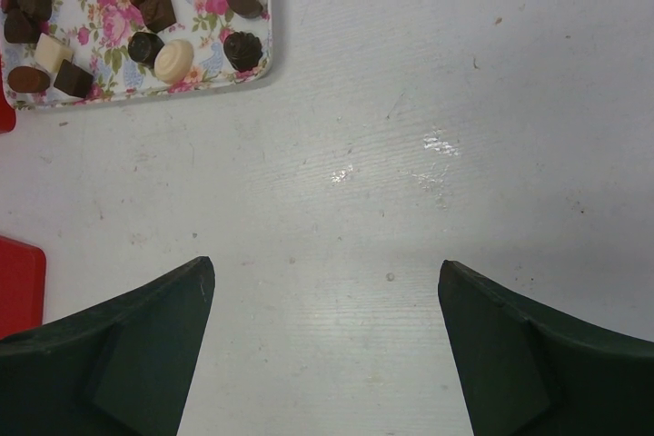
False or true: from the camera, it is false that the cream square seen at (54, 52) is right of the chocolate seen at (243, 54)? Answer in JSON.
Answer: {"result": "true"}
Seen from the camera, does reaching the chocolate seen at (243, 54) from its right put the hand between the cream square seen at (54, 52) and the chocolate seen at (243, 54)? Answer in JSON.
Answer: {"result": "no"}
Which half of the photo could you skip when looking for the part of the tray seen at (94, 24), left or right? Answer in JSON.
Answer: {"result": "right"}
